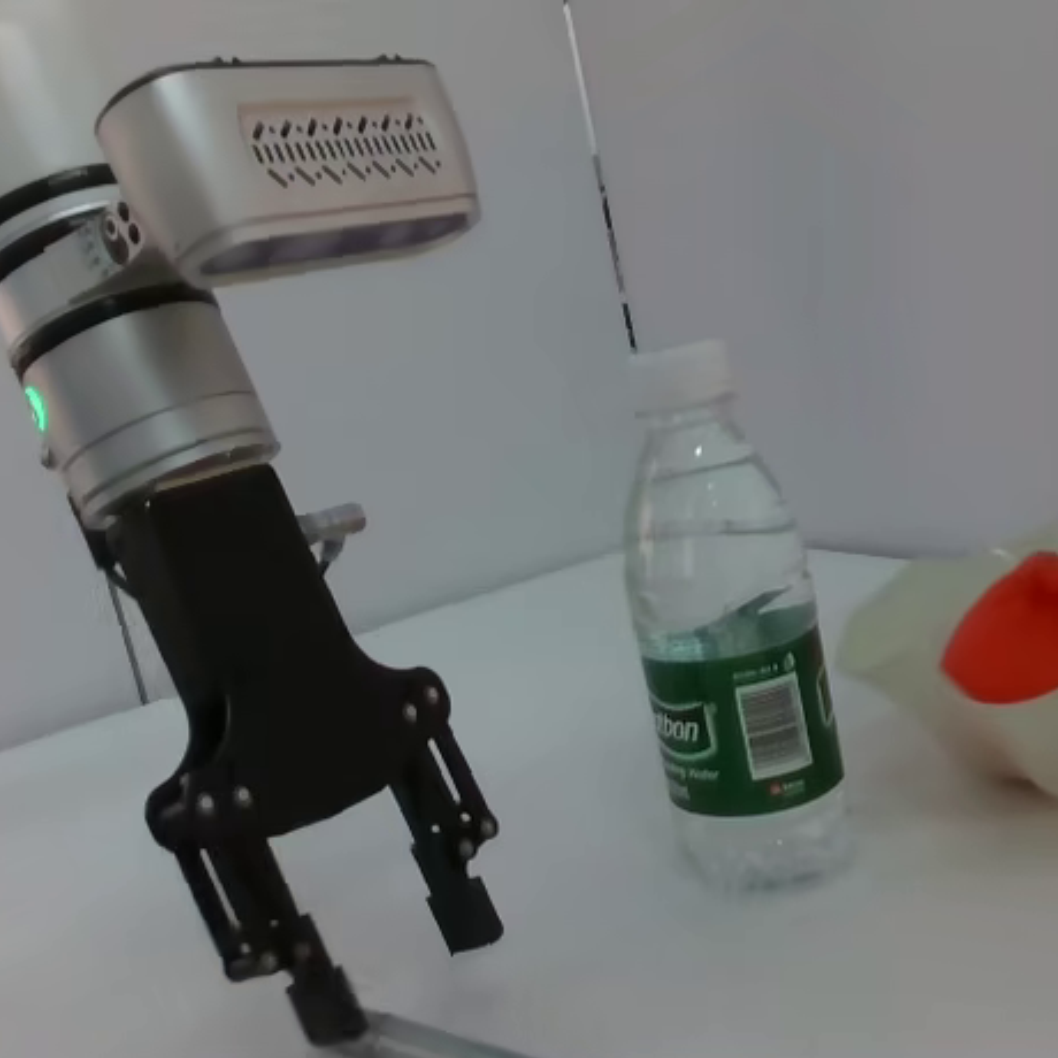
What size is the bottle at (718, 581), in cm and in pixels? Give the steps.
True size ≈ 17.4 cm
Edges: (675, 351), (776, 886)
Size in the image = √((776 − 675)² + (886 − 351)²) = 544 px
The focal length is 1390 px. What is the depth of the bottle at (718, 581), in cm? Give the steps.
Distance = focal length × true size / size in the image = 1390 × 17.4 / 544 = 44.5 cm
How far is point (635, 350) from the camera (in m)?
1.021
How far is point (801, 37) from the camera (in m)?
0.789
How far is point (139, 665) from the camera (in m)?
0.901
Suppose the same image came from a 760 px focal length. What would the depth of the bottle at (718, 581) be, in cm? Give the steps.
Distance = focal length × true size / size in the image = 760 × 17.4 / 544 = 24.3 cm
